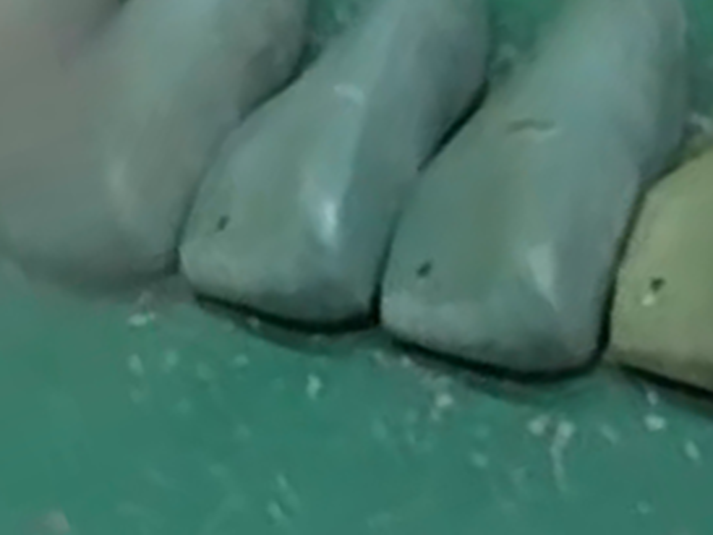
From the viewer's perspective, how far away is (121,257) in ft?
2.747

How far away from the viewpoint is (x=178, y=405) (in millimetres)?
786

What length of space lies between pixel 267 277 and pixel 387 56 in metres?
0.115

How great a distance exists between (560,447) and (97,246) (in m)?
0.227

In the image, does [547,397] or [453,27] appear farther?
[453,27]

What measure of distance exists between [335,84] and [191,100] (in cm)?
7.6

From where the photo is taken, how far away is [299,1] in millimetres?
937

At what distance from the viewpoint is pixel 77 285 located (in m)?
0.834

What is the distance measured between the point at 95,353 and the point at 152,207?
0.243 ft

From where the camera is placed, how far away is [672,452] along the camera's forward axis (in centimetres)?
74.5

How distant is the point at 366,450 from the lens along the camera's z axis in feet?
2.478

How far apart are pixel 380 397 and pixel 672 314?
0.120m

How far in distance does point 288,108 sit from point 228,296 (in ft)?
0.300

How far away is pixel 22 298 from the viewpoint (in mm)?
833

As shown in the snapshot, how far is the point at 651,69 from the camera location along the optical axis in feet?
2.701

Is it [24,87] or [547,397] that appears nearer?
[547,397]

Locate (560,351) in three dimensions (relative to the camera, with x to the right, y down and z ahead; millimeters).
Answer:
(79, 33, 750)

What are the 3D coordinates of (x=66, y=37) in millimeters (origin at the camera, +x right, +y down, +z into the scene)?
(-135, -107, 886)

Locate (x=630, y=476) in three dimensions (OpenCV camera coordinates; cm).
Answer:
(10.4, 8.0, 73.8)

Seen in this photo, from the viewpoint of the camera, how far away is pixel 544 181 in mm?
772
